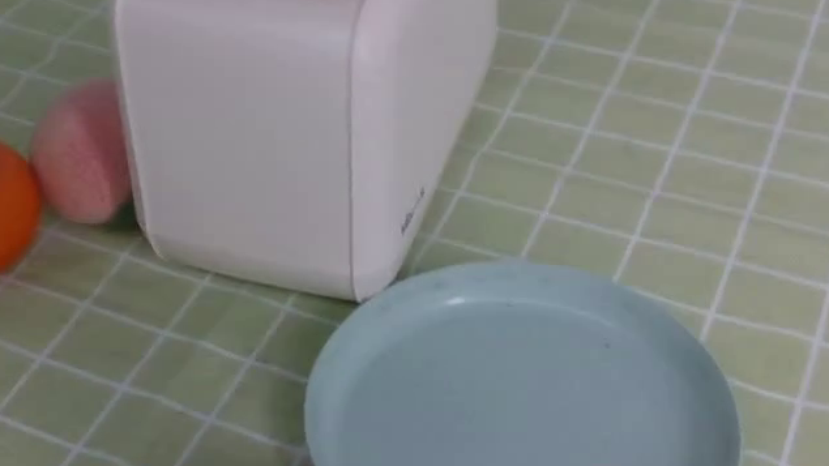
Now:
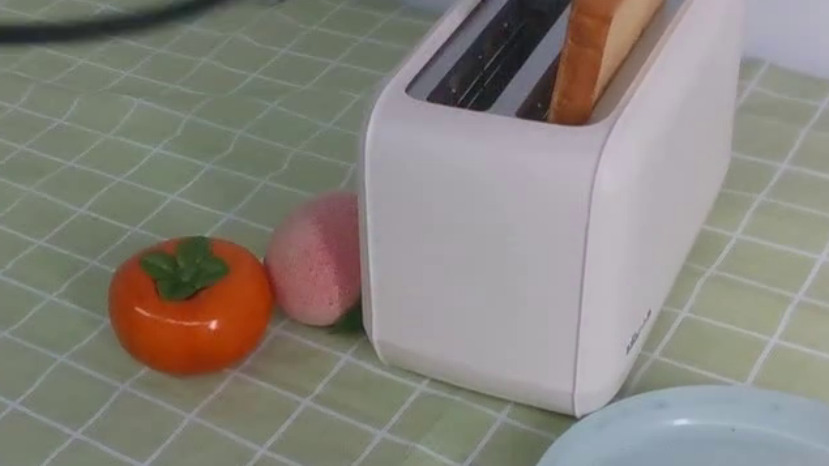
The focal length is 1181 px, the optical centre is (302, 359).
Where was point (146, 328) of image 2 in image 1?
out of view
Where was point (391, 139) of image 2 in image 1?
[140, 12]
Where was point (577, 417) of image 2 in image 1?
[358, 301]
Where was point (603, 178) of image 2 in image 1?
[361, 48]
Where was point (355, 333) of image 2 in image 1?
[131, 230]
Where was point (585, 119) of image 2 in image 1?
out of view
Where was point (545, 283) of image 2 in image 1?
[314, 166]
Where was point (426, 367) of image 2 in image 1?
[205, 260]
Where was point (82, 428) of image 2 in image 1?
out of view
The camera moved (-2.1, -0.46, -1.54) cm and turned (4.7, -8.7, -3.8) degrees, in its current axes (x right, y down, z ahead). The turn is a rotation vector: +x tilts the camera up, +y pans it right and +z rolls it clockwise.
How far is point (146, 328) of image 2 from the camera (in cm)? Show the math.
Same point in image 1: out of view, so can't triangulate
Depth ≈ 63.2 cm
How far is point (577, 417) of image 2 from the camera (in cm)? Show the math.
Same point in image 1: (358, 301)
Lens distortion: small
With the camera's turn undone = (358, 301) rotated by (-4.7, 8.7, 3.8) degrees = (541, 408)
Shift in x = 541 - 577 = -36 px
Pixels from centre = 541 - 302 = 239 px
Depth = (focal length · move right - pixels from centre · move ahead) / shift = (1181 · (-2.1) - 239 · (-1.54)) / (-36) = (-2480.1 - (-368.06)) / (-36) = -2112.04 / (-36) = 58.7 cm
